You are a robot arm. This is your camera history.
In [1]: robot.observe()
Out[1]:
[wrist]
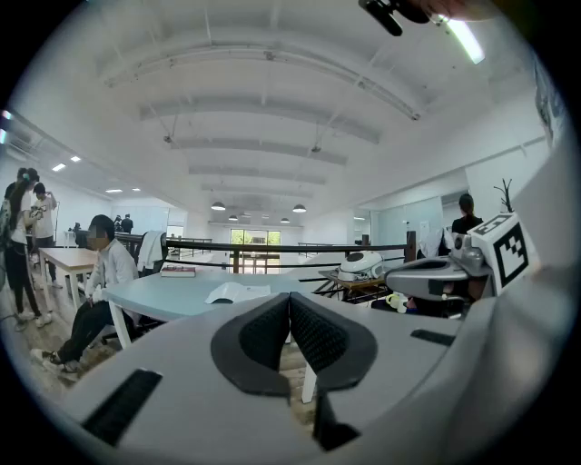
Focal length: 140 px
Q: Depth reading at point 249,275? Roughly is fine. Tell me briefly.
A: 119 cm, roughly.
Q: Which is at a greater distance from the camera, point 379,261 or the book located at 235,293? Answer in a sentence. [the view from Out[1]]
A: The farther one is point 379,261.
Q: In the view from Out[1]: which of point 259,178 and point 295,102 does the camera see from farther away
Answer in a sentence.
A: I think point 259,178.
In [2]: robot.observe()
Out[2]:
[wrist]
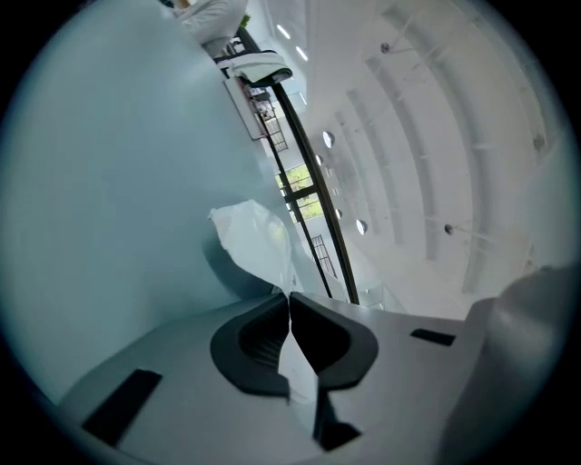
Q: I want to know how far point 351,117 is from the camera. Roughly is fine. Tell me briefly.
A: Looks like 369 cm.
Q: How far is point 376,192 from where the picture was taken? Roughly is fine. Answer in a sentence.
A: The camera is 451 cm from point 376,192.
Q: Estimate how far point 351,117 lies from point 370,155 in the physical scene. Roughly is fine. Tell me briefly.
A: About 150 cm apart.
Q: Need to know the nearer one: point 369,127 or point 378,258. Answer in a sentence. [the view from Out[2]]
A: Point 369,127 is closer to the camera.
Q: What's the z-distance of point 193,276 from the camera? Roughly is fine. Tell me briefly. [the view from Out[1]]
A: Close to 95 cm.
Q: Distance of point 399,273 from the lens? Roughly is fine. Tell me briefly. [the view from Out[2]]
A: Somewhere near 332 cm.
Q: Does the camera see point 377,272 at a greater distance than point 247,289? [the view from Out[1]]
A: Yes.
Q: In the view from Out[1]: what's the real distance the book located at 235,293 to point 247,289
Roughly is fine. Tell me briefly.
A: Estimated: 10 cm.
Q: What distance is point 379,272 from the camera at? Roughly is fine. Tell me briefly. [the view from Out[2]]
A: About 384 cm from the camera.
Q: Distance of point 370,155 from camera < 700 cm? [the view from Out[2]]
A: Yes.
